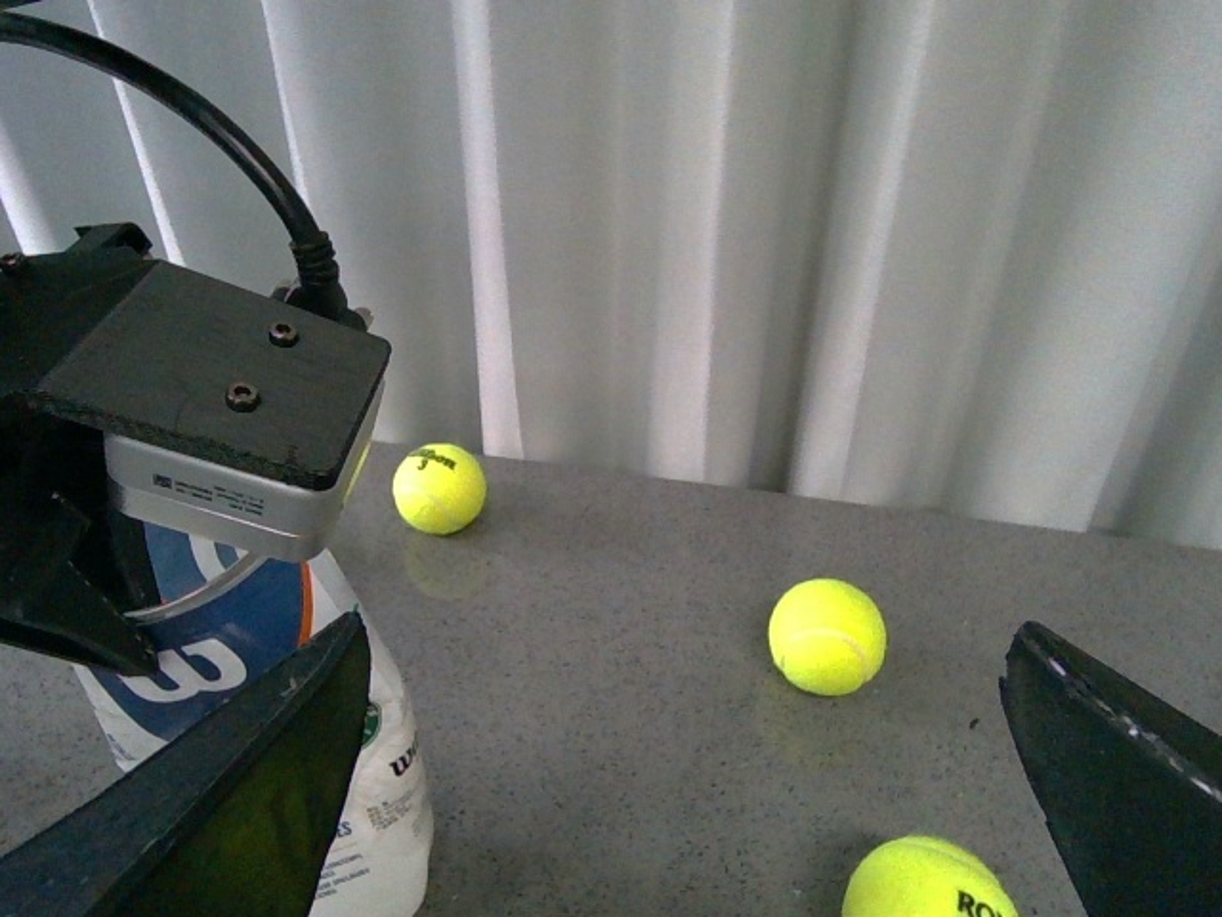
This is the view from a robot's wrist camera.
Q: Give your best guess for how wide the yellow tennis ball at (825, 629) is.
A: 65 millimetres.
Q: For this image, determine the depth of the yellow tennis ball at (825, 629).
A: 429 millimetres.
